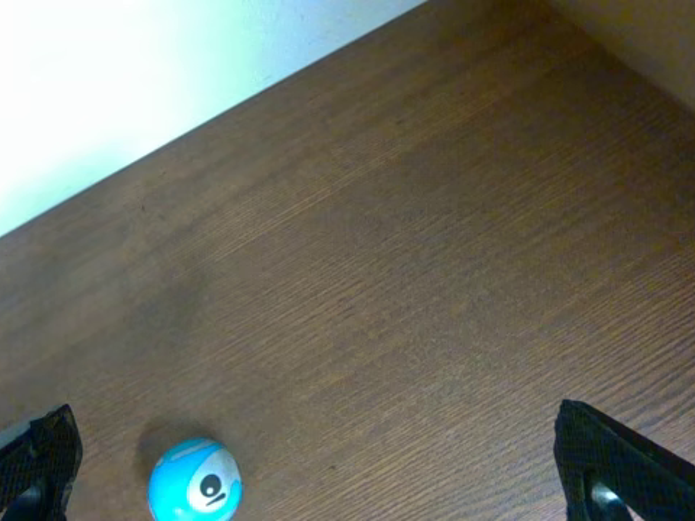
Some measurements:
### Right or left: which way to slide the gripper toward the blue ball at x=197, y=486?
left

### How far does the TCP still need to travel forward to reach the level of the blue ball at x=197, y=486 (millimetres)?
126 mm

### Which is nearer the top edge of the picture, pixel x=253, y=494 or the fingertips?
the fingertips

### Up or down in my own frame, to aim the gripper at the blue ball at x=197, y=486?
down

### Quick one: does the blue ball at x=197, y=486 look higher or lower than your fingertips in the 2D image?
lower

